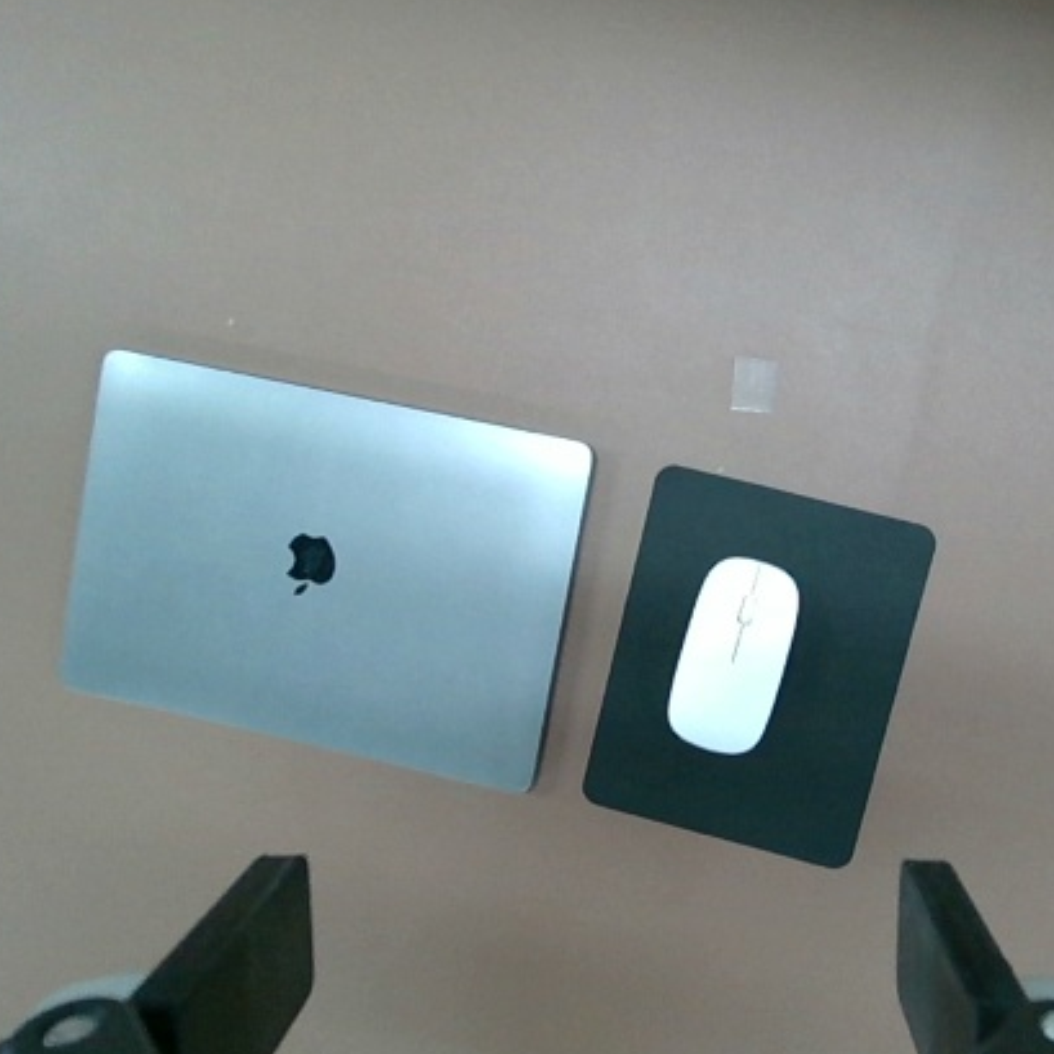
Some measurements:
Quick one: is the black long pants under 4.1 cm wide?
I can't spot any black long pants.
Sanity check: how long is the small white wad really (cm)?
The camera can't see the small white wad from here.
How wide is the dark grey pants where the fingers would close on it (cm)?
I don't see the dark grey pants anywhere in the frame.
